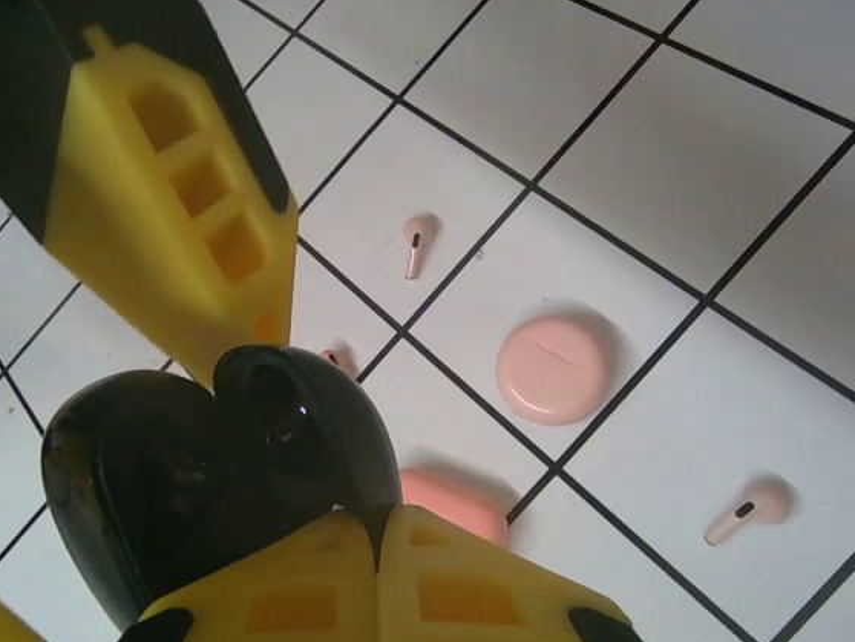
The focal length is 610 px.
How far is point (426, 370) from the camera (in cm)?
30.4
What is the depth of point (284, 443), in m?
0.085
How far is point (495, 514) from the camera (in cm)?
26.0
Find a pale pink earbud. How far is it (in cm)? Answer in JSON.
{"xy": [420, 227], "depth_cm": 31.9}
